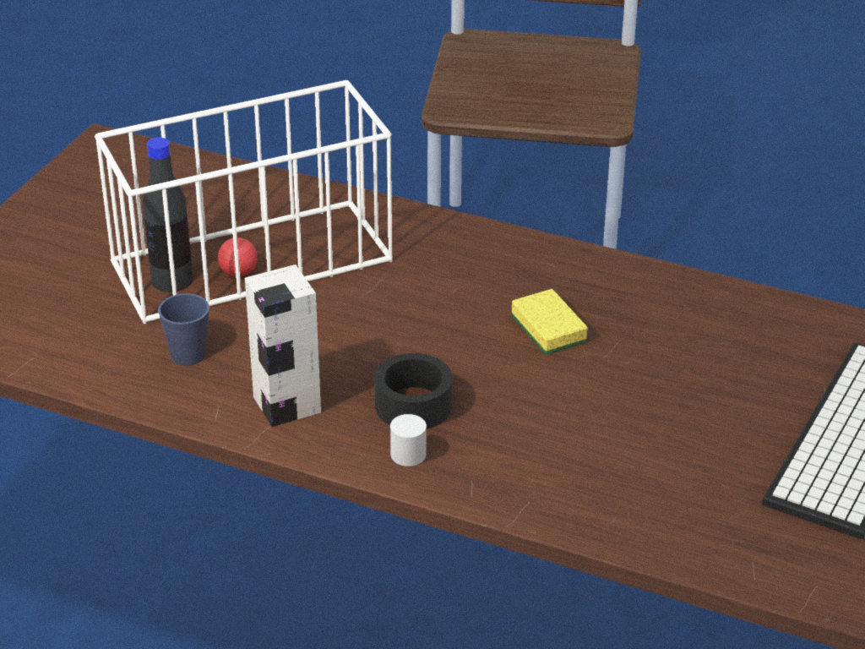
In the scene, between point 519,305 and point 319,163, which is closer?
point 519,305

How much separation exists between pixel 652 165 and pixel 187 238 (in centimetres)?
211.1

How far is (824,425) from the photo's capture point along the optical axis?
7.640ft

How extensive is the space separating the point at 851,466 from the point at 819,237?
6.597 feet

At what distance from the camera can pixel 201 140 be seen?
4536 millimetres

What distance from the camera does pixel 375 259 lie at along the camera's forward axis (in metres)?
2.633

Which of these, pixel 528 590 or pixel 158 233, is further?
pixel 528 590

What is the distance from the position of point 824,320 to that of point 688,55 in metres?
2.472

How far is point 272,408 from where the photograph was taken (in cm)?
233.0

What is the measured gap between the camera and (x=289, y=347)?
2.285 m

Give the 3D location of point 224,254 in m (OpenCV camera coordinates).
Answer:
(-0.298, -0.100, 2.581)

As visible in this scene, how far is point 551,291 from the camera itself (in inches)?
100.01

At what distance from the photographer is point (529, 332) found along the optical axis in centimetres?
250.2

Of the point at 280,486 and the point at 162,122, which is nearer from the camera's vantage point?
the point at 162,122

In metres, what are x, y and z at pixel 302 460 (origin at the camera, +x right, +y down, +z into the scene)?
(-0.165, 0.173, 2.298)

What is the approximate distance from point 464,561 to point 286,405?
1099mm

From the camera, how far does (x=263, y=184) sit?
247.4cm
